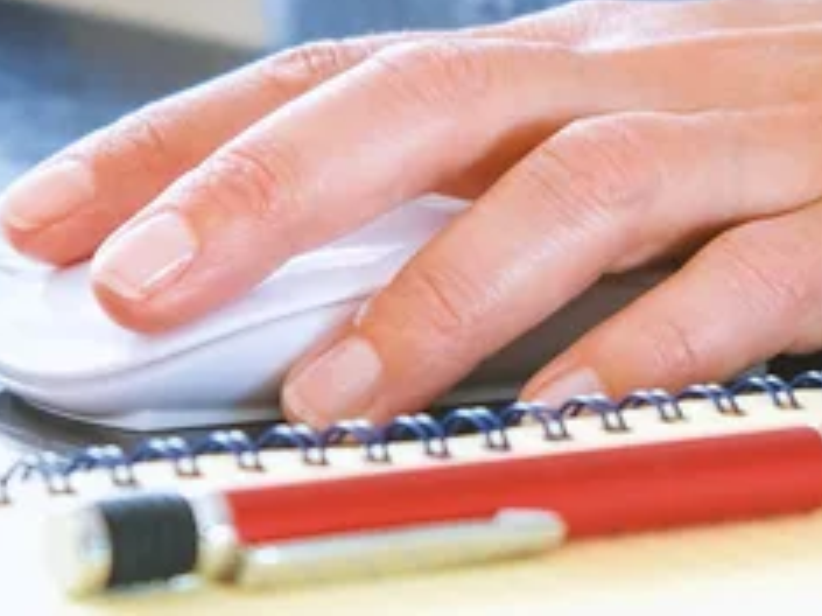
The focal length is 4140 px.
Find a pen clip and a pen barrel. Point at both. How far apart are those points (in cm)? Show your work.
Pen clip: at (400, 551), depth ≈ 47.0 cm
Pen barrel: at (638, 484), depth ≈ 48.5 cm
Difference in the image plane ≈ 3.0 cm
Depth difference = 48.5 - 47.0 = 1.5 cm
Total distance = sqrt(difference in the image plane^2 + depth difference^2) = sqrt(3.0^2 + 1.5^2) = 3.4 cm
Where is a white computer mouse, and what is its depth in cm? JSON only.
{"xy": [232, 337], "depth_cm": 55.4}
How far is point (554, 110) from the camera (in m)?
0.59
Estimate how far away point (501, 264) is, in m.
0.56
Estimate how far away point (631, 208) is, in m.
0.57
